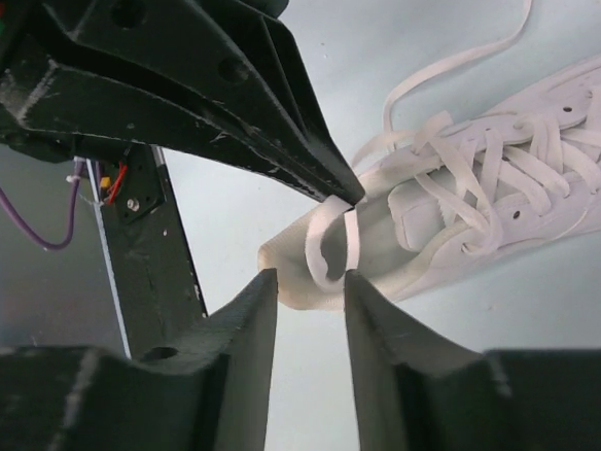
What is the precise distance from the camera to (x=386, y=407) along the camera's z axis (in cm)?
6.0

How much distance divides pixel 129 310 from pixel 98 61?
409 millimetres

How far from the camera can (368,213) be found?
0.738ft

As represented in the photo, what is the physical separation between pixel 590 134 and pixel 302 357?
0.260 metres

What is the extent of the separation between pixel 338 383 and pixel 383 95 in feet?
0.770

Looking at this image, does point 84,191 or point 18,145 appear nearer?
point 18,145

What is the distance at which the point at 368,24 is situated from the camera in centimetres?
33.2

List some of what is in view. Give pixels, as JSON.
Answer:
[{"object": "lace", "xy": [309, 249]}]

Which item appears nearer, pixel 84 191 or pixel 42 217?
pixel 84 191

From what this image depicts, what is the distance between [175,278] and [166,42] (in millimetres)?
354

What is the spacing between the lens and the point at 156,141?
12.8 cm

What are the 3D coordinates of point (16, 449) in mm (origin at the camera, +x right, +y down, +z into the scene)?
(-21, 17, 31)

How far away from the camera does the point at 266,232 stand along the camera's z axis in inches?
14.66

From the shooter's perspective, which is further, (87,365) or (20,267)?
(20,267)

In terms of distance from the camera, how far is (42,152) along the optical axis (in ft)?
1.282

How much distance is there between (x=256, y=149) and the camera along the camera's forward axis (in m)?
0.141

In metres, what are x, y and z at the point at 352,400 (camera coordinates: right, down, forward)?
(0.041, 0.138, 0.315)

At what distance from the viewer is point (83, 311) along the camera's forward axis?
50.7 cm
